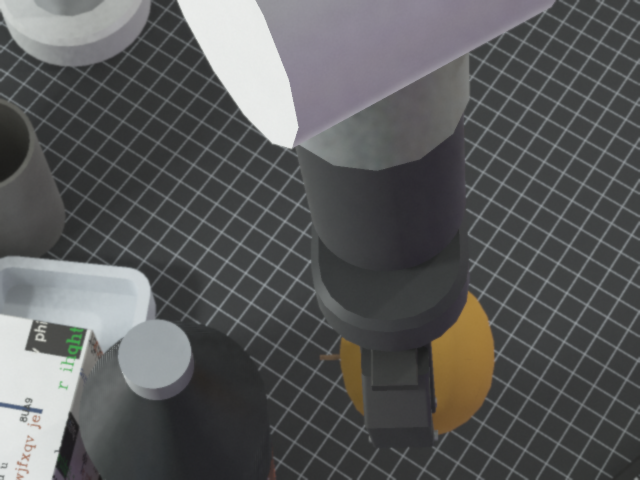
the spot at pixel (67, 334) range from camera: 26.7 in
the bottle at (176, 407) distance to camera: 21.8 in
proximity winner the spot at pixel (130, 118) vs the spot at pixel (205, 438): the spot at pixel (205, 438)
